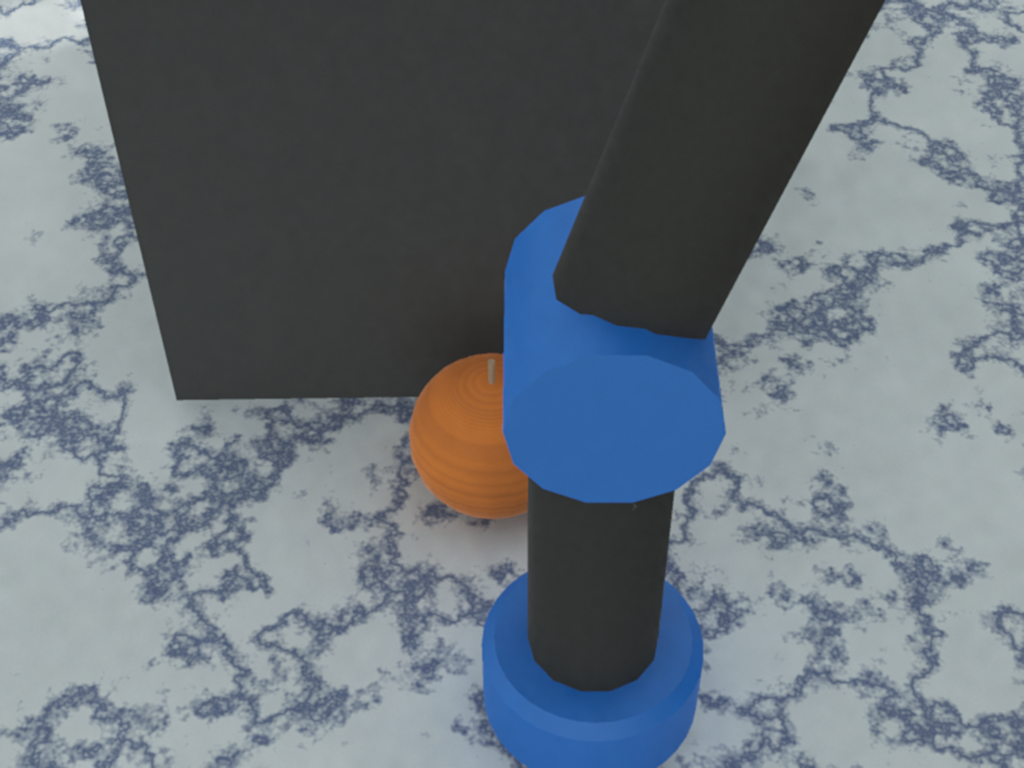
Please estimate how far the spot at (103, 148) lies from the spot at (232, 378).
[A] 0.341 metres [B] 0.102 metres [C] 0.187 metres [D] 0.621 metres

[C]

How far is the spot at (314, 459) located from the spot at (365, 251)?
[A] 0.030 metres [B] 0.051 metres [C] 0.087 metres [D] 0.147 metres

[C]

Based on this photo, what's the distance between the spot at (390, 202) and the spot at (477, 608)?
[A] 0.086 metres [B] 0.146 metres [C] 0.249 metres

[B]

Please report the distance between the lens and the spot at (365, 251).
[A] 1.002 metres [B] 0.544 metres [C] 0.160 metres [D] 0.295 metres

[B]

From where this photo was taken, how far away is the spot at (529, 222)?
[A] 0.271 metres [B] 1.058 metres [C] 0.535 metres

[C]

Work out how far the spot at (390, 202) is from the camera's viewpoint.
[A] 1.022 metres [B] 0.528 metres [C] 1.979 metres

[B]

